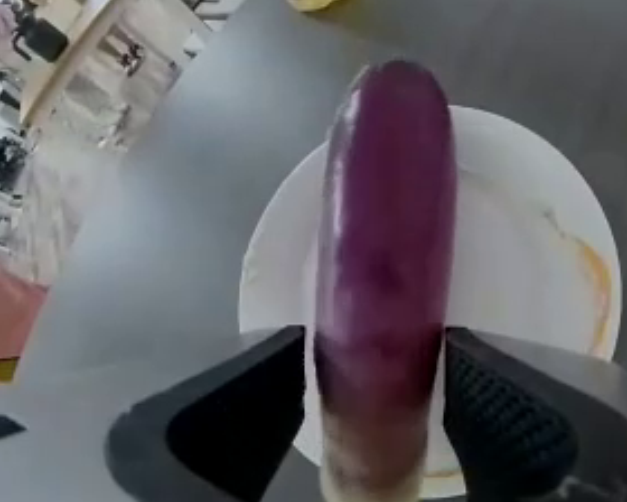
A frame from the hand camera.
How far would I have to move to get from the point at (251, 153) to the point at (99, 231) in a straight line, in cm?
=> 18.5
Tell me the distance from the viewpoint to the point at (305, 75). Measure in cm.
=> 20.1
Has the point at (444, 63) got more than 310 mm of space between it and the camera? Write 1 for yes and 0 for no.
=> 0
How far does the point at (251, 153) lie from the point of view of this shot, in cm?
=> 20.6
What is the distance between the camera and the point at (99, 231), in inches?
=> 11.6
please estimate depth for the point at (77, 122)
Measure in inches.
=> 100.5
